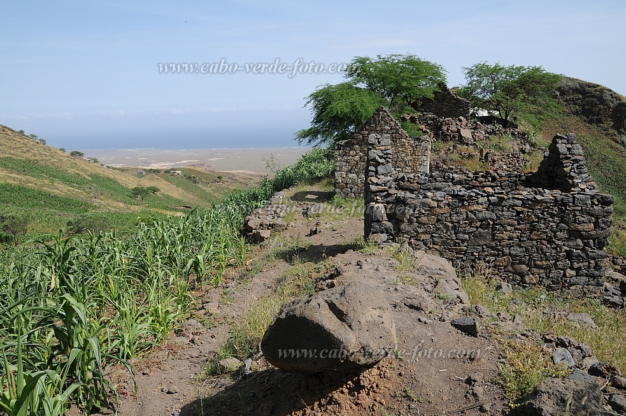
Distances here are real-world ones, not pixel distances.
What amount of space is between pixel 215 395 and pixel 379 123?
37.6 ft

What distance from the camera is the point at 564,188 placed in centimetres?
938

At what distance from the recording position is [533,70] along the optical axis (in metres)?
22.8

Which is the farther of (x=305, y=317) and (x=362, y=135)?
(x=362, y=135)

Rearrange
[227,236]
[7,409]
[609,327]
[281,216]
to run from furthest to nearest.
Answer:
[281,216]
[227,236]
[609,327]
[7,409]

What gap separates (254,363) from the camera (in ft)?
16.4

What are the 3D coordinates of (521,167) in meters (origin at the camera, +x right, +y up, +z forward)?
(7.70, 1.48, 15.55)

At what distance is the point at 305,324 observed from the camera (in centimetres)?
349

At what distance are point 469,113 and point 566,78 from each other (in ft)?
43.5

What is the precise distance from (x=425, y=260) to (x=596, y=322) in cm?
293

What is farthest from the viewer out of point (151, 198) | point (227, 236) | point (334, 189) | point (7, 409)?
point (151, 198)

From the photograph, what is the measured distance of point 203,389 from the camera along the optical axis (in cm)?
480

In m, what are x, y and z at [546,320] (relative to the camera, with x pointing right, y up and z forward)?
(3.36, -1.61, 6.05)

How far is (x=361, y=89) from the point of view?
71.4 feet

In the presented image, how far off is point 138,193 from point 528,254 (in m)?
37.6

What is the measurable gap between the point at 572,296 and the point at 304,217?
7351 millimetres

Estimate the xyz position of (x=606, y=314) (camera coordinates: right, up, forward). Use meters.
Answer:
(5.04, -1.83, 7.21)

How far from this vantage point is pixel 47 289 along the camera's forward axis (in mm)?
5747

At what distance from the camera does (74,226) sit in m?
20.6

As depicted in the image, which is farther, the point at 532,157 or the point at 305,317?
the point at 532,157

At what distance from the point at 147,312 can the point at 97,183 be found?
38362 mm

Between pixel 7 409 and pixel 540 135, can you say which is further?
pixel 540 135

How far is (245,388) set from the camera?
4575mm
